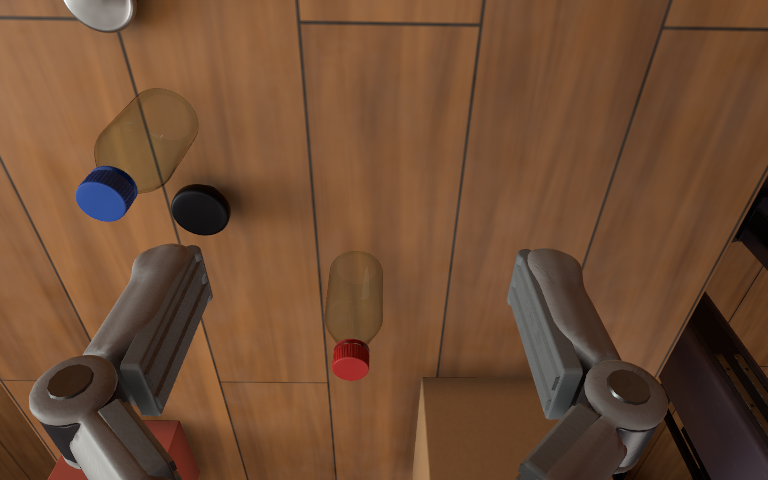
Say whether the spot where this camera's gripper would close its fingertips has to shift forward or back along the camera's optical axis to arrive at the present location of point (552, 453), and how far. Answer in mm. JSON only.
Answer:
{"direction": "back", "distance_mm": 43}

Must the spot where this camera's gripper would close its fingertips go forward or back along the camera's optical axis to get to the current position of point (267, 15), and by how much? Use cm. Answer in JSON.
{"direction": "forward", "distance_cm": 27.2}

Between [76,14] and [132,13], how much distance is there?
4.0 cm

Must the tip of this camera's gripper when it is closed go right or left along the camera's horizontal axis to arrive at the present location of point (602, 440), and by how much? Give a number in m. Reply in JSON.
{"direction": "right", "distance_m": 0.039}

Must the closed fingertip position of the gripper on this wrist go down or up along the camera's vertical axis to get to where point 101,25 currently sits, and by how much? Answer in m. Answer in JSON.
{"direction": "up", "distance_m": 0.165}

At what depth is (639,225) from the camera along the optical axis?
514 mm

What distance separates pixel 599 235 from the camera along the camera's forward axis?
521 millimetres

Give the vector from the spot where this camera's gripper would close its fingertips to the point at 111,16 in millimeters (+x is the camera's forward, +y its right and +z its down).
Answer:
(255, -193, -170)

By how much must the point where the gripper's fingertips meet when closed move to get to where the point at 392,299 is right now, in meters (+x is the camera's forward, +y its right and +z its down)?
(0.456, 0.015, 0.059)

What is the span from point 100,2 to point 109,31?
0.020m

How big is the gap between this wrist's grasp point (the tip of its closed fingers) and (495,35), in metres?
0.340

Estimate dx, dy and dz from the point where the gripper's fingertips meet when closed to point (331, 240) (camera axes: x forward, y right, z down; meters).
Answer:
(0.404, -0.048, -0.006)

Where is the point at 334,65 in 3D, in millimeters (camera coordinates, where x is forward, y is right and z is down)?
(415, -40, -141)

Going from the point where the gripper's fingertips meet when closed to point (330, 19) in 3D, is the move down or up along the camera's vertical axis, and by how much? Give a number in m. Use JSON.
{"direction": "up", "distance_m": 0.175}

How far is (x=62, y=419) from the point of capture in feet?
0.262

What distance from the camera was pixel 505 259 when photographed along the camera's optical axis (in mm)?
540

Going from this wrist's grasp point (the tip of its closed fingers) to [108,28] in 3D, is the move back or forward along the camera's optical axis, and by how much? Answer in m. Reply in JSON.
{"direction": "forward", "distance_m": 0.260}

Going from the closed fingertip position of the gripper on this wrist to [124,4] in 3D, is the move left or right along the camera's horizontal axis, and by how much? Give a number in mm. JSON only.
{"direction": "left", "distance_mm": 181}

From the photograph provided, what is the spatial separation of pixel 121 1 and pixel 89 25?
3.3 cm

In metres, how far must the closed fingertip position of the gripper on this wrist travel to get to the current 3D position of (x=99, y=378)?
0.056
